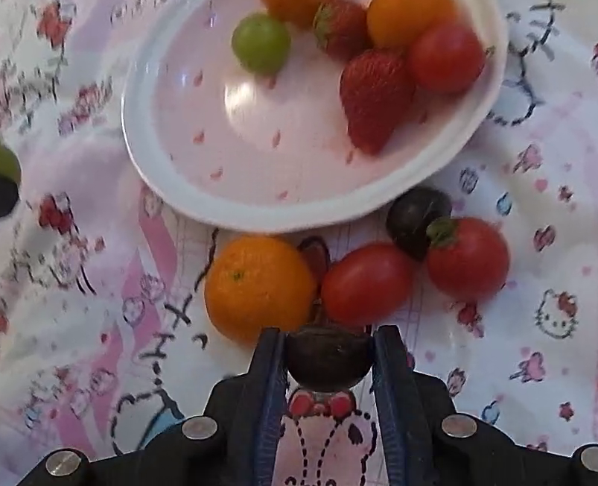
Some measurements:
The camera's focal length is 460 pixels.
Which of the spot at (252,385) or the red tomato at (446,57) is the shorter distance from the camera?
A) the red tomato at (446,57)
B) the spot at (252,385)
B
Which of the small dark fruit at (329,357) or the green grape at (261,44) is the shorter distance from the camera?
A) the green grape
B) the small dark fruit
B
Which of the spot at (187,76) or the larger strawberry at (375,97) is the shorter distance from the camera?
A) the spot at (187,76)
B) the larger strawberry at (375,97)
B
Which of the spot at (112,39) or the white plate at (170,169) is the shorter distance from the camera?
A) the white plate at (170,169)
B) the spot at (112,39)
A
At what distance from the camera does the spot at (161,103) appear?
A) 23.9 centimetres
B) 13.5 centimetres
A
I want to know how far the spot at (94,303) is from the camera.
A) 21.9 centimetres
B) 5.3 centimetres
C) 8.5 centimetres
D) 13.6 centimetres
A
